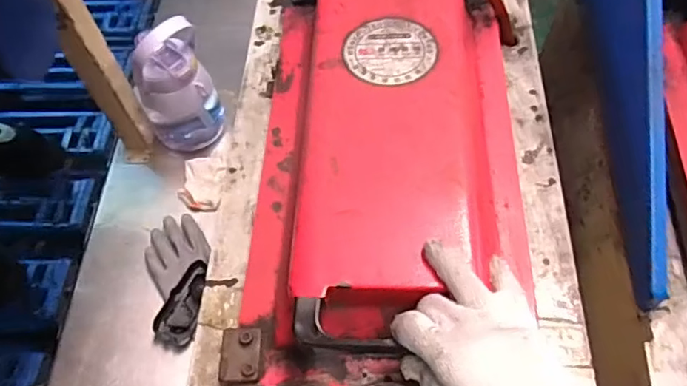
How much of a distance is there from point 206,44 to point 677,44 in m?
0.745

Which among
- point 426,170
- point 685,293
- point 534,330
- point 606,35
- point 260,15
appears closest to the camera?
point 534,330

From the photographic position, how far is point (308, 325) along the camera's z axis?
451 mm

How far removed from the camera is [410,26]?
2.006 ft

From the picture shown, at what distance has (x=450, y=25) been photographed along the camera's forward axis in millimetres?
611

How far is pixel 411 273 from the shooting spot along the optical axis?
465mm

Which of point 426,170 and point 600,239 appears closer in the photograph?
point 426,170

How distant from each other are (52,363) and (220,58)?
553 millimetres

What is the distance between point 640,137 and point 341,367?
0.387 metres

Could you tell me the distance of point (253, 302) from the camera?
55.7cm

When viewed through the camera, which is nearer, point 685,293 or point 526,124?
point 685,293

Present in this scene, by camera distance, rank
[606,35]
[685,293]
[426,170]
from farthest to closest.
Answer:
[606,35] > [685,293] > [426,170]

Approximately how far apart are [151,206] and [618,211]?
0.630 m

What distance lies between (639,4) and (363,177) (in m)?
0.365

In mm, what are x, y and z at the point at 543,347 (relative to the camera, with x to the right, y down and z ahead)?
(143, 111, 405)

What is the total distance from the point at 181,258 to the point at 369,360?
1.203 feet

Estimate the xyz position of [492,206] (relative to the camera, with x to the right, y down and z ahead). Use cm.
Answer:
(15.5, 1.4, 58.6)

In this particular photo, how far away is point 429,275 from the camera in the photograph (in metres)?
0.460

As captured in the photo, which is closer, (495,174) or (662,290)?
(662,290)

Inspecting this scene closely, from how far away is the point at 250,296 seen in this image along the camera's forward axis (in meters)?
0.561

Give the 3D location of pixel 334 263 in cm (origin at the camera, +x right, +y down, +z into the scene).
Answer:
(-0.7, 5.9, 47.3)

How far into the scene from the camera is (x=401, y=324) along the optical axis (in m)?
0.426

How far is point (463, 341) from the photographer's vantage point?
40.3 centimetres
